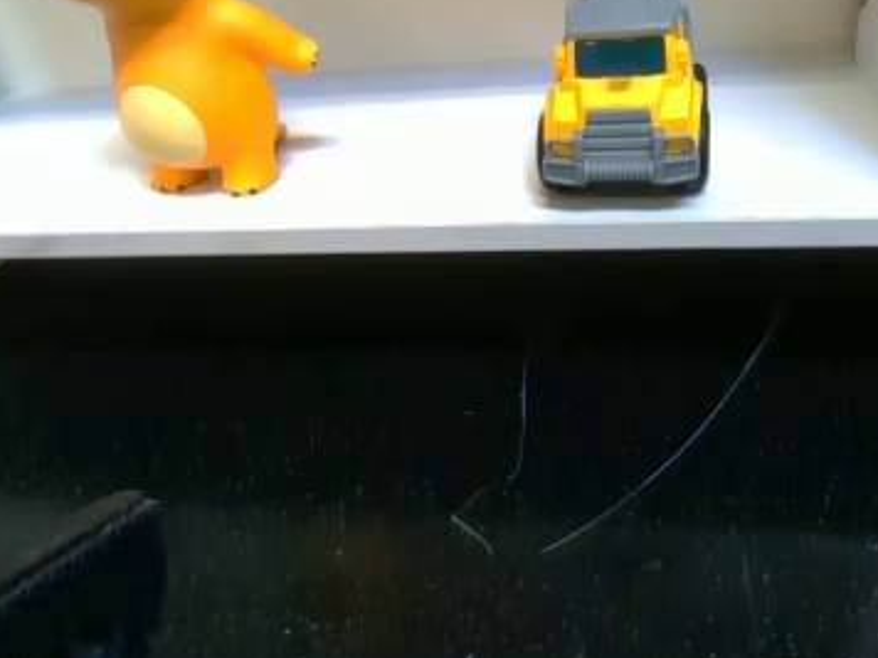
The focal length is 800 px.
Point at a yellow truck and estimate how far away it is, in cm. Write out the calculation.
Location: (625, 85)
Edge pixels: (556, 78), (704, 78)
Size in pixels = 704 - 556 = 148 px
Actual size ≈ 5.4 cm
Distance from the camera = focal length * actual size / size in pixels = 800 * 5.4 / 148 = 29.2 cm
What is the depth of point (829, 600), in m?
0.261
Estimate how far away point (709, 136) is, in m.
0.325
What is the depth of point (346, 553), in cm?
29.7
